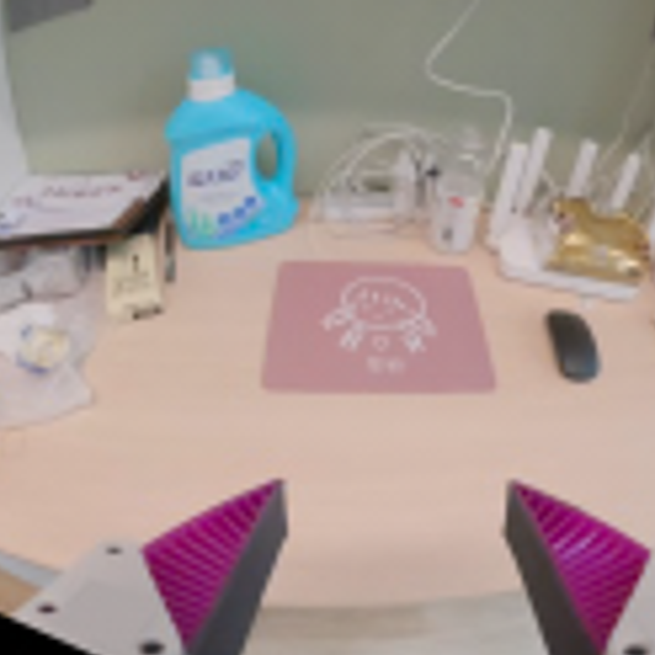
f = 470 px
Locate the blue detergent bottle with one point.
231,151
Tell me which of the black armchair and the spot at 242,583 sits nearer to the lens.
I'd need a view that shows the black armchair, and this one doesn't.
Kindly provide the distance between the spot at 210,194 and the wooden desk @ 173,444.
32.5 centimetres.
Looking at this photo, what's the depth of the square pink mouse mat @ 375,327?
55.9 centimetres.
Give a pixel on a small dark mouse, and its distance along the optical axis in cm.
572,343, 50.0 centimetres
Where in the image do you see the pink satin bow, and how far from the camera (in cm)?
This image doesn't seem to have a pink satin bow in it.
